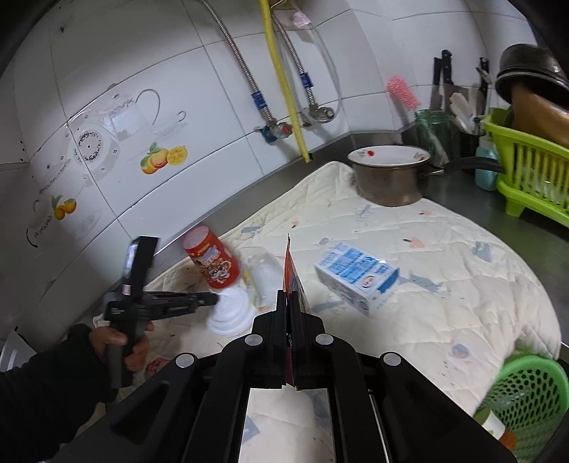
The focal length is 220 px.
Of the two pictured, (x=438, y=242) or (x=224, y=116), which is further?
(x=224, y=116)

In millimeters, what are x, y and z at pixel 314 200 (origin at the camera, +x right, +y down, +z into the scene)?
(76, -102, 525)

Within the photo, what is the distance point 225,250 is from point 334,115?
0.39 meters

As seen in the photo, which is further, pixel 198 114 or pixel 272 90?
pixel 272 90

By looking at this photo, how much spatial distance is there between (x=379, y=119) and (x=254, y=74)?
34.4 cm

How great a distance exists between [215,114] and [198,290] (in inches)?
14.67

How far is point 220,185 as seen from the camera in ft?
1.47

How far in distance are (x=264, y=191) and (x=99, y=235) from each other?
38.1 cm

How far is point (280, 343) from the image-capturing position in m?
0.08

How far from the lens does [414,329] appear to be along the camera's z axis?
0.21 meters

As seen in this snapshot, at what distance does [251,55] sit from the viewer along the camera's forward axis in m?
0.36

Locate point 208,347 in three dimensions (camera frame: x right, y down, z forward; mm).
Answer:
(-120, 167, 305)

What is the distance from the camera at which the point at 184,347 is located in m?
0.32

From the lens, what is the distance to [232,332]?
312 mm

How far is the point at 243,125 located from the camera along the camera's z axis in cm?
42.9

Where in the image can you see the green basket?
[526,388]

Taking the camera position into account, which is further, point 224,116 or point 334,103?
point 334,103

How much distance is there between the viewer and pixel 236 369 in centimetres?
6.4
